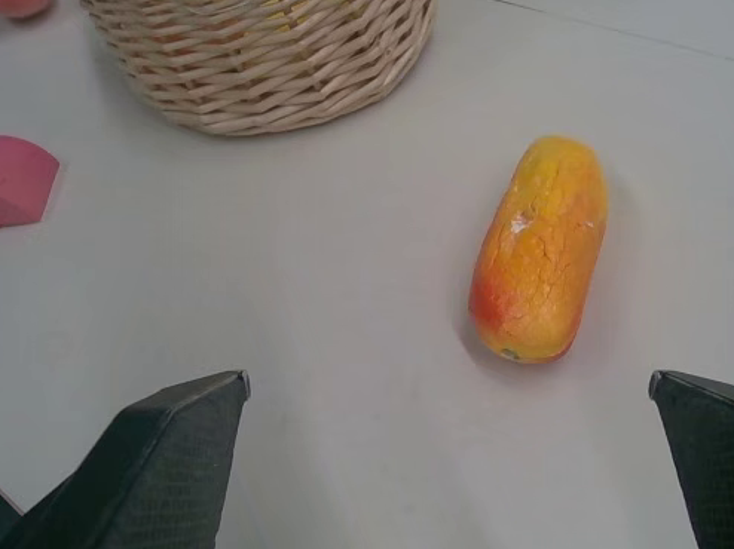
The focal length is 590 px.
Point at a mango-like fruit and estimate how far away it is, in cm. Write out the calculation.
Position in the image: (540, 248)
Edges: (485, 234), (594, 264)
Size in the image = √((594 - 485)² + (264 - 234)²) = 113 px
Real size ≈ 4.5 cm
Distance from the camera = focal length × real size / size in the image = 590 × 4.5 / 113 = 23.5 cm
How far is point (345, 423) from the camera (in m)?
0.244
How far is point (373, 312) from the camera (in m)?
0.268
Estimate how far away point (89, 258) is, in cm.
31.4
